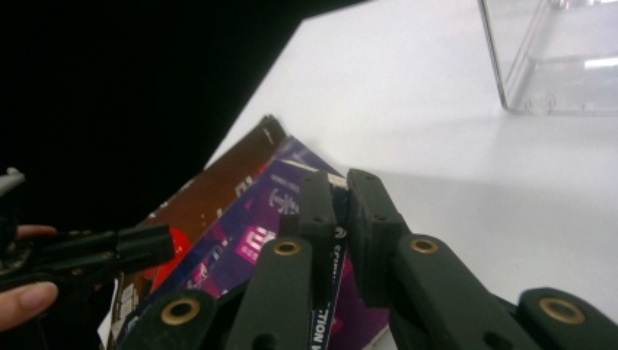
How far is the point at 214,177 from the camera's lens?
1.228 ft

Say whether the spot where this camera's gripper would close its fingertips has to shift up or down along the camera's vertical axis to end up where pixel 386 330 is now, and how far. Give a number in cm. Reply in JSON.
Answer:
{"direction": "down", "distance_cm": 7.9}

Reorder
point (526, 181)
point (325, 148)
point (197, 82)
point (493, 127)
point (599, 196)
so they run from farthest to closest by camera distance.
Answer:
point (197, 82) → point (325, 148) → point (493, 127) → point (526, 181) → point (599, 196)

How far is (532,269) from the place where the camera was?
0.157 m

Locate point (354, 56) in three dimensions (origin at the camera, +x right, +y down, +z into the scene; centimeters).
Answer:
(5.2, -13.6, 36.1)

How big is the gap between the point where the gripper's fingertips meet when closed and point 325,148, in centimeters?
19.0

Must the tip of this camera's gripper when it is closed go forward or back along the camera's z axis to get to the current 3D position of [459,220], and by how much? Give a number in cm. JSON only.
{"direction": "forward", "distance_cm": 7.8}

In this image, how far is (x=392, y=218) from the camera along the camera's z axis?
7.8cm

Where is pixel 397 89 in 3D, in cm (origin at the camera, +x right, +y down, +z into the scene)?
(8.0, -7.8, 28.8)

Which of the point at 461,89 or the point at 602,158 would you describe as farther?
the point at 461,89

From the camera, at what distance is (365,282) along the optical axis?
81 mm

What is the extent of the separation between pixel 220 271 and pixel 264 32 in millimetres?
1366

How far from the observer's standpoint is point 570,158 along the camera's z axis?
0.175 metres

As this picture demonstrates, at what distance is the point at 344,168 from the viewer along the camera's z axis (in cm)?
27.0

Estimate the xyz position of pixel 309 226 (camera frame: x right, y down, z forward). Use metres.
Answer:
(0.000, 0.013, 0.078)

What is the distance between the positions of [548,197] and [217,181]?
0.306m

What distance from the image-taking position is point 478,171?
20.1cm

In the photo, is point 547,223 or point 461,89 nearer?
point 547,223

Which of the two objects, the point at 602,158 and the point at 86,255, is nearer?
the point at 602,158

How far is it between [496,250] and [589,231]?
0.135 feet

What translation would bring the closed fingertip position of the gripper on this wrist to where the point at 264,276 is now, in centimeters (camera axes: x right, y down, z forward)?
(-1.7, 1.3, -5.1)

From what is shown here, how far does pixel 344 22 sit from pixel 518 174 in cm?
31.9

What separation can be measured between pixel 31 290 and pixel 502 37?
1.056 feet

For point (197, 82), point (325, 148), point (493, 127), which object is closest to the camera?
point (493, 127)

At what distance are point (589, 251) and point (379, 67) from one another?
234 millimetres

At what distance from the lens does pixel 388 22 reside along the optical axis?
360mm

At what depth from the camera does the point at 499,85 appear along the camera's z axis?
0.193 metres
